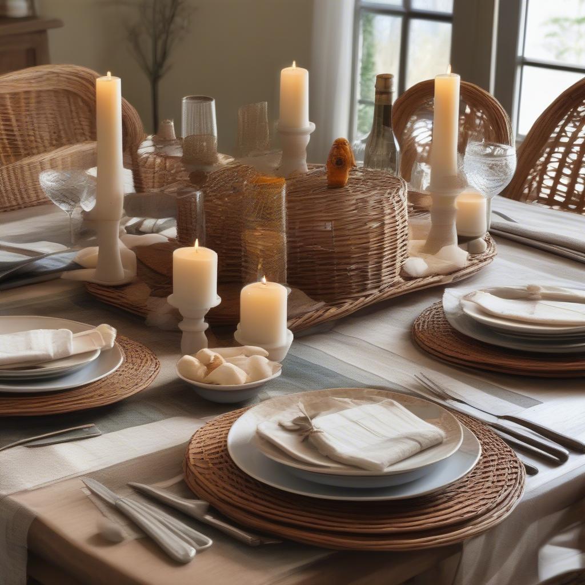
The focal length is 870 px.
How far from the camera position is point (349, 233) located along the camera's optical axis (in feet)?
3.78

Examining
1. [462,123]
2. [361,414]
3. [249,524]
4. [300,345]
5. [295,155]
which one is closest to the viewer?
[249,524]

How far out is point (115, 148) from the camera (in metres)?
1.23

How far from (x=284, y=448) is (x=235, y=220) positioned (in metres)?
0.51

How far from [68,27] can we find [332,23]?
1.45 meters

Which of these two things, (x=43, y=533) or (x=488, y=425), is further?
(x=488, y=425)

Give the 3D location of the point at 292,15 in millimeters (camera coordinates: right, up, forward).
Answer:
(-1, 1210, 3789)

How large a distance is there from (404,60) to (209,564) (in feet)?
10.5

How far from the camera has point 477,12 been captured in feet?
9.98

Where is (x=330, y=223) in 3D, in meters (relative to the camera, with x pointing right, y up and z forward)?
(0.05, 0.09, 1.14)

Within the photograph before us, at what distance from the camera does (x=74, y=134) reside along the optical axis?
84.7 inches

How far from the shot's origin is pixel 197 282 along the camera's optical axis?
100 cm

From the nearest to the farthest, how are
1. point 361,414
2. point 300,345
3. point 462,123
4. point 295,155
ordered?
1. point 361,414
2. point 300,345
3. point 295,155
4. point 462,123

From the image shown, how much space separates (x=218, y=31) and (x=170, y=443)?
3611 millimetres

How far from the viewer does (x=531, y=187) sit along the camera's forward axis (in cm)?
201

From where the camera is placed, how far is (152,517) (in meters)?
0.69

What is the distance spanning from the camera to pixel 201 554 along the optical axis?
658 mm

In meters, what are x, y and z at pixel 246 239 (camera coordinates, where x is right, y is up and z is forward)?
(-0.06, 0.07, 1.10)

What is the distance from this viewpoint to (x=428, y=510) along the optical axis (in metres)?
0.70

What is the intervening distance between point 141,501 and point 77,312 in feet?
1.65

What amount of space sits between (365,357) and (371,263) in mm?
174

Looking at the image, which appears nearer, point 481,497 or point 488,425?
point 481,497

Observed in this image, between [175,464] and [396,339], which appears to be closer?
[175,464]
